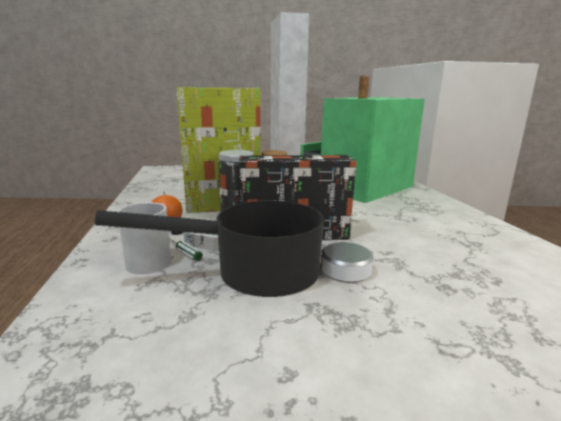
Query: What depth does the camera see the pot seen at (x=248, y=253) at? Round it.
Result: Approx. 50 cm
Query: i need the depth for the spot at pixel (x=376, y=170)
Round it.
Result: Approx. 94 cm
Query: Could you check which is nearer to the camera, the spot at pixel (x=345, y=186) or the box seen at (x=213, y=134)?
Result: The spot at pixel (x=345, y=186)
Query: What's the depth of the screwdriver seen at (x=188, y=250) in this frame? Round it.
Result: Approx. 62 cm
